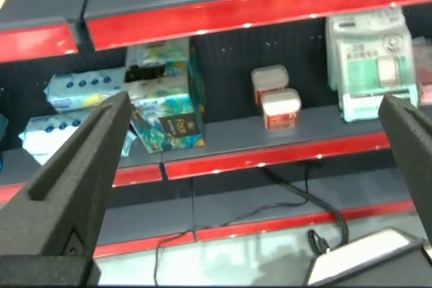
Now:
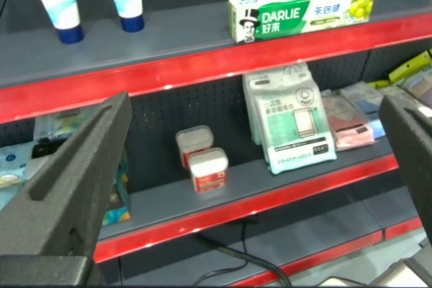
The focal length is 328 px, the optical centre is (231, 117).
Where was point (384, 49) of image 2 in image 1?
out of view
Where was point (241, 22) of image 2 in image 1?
out of view
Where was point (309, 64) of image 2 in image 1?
[404, 7]
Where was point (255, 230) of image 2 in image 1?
[319, 173]
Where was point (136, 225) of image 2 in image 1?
[207, 152]
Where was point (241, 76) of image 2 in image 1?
[325, 18]
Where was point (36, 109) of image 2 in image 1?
[129, 39]
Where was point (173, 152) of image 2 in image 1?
[248, 88]
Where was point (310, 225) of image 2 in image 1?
[377, 177]
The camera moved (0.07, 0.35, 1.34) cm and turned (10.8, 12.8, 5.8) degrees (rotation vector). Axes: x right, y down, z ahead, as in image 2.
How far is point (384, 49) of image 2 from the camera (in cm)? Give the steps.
In image 1: out of view, so can't triangulate
Depth by eye ≈ 99.0 cm
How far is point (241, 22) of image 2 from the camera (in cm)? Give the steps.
In image 1: out of view, so can't triangulate
Depth by eye ≈ 44.6 cm
